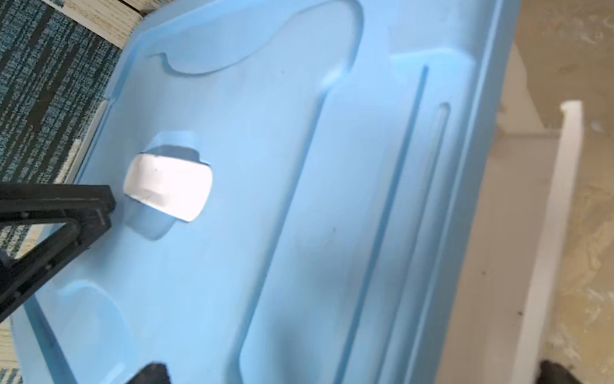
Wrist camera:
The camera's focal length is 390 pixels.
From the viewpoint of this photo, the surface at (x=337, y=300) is 104 mm away.
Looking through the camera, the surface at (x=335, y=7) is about 148 mm away.
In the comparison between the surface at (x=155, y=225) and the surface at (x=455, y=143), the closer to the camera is the surface at (x=455, y=143).
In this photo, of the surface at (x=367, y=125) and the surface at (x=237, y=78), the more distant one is the surface at (x=237, y=78).
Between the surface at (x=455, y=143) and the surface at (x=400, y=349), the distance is 45 mm.
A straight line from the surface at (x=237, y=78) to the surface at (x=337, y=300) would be 123 mm long.
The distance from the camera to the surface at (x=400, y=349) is 86 mm.
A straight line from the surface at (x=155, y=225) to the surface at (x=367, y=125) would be 133 mm long.
